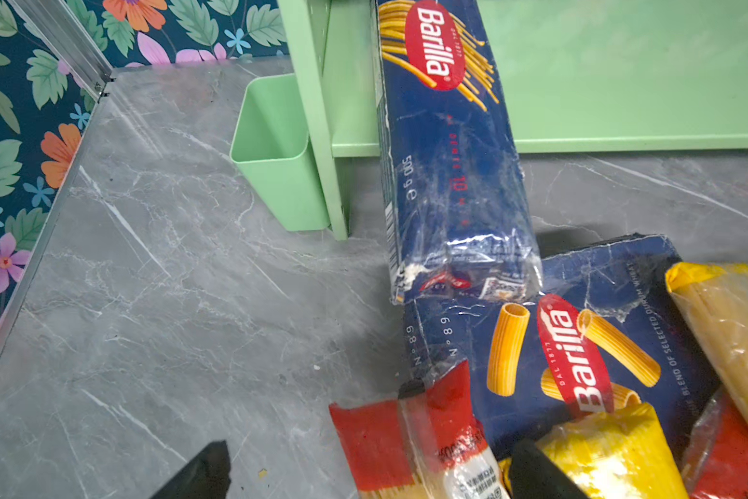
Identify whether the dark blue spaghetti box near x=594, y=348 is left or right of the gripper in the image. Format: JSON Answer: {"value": "right"}
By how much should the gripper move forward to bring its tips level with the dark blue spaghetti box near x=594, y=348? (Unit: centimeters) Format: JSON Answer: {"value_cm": 10.9}
